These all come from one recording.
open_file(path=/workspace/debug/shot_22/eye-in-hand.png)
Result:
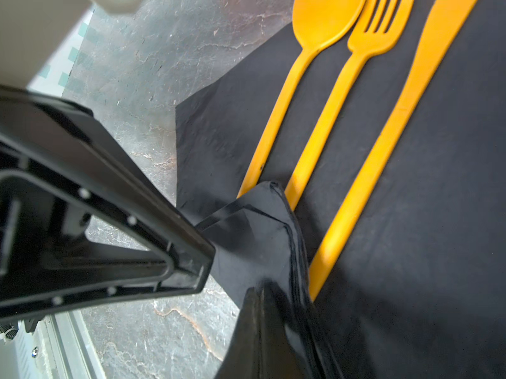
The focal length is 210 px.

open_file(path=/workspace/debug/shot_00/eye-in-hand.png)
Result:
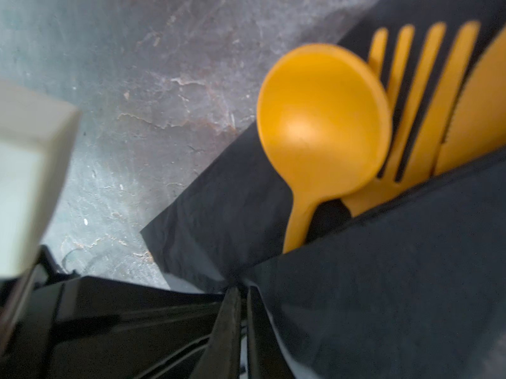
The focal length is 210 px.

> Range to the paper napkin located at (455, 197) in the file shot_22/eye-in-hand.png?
0.075 metres
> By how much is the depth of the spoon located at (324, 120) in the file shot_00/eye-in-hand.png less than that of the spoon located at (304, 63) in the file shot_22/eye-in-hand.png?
0.053 metres
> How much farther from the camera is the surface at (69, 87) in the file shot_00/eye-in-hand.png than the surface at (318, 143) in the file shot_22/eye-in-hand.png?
0.067 metres
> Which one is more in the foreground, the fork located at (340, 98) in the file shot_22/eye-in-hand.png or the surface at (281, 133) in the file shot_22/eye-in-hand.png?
the fork located at (340, 98) in the file shot_22/eye-in-hand.png
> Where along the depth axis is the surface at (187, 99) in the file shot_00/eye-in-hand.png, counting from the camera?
0.105 metres
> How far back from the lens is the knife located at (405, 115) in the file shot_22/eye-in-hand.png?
0.085 metres
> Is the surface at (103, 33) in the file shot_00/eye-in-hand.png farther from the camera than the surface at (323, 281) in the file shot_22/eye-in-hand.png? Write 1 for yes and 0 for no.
1
